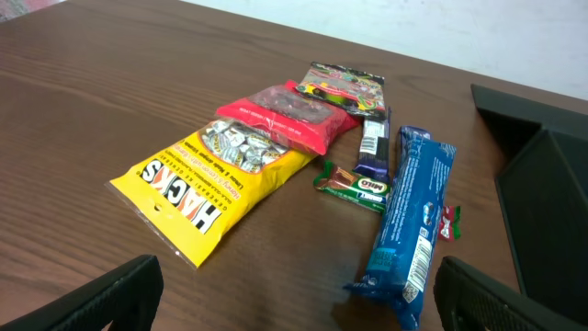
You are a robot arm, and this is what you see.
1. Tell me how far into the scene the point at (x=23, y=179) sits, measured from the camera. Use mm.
259 millimetres
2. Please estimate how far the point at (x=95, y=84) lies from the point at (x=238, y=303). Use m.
0.328 metres
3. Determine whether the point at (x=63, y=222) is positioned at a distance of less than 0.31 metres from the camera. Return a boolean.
true
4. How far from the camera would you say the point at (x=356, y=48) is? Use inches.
21.8 inches
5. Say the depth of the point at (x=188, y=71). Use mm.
417 millimetres
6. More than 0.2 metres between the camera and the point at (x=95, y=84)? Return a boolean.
true
